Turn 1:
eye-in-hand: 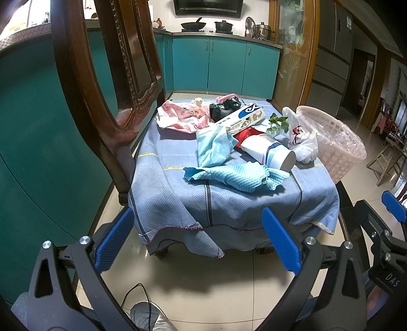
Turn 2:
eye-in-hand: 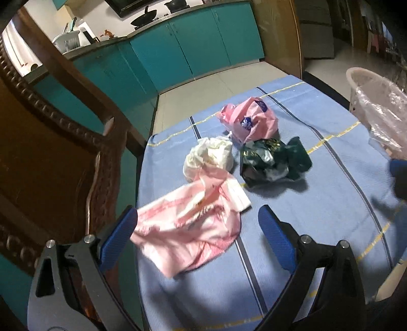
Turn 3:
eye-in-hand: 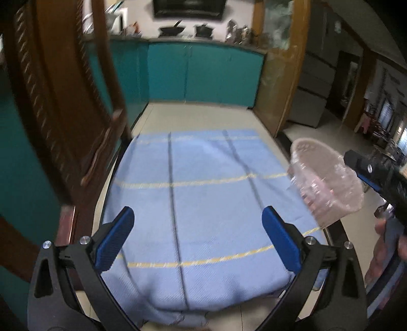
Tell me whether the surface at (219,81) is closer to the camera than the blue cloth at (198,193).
no
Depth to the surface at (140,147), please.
about 41.3 cm
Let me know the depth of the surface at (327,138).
about 166.7 cm
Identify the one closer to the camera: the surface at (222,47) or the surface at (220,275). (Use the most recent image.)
the surface at (220,275)
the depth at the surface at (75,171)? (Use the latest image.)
about 15.3 cm
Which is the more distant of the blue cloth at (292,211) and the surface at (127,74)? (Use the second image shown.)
the surface at (127,74)
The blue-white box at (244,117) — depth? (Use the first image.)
about 31.7 cm
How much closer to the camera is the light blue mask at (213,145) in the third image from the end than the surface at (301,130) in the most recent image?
139.4 cm
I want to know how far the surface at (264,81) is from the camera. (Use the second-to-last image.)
about 115.3 cm
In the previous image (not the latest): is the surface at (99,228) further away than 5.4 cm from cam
yes
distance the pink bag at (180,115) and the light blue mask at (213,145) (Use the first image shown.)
about 12.7 cm
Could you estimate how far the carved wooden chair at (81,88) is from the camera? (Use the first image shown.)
about 11.5 cm
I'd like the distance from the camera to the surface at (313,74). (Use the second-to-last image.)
about 100.4 cm
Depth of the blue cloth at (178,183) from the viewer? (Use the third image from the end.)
about 25.7 cm
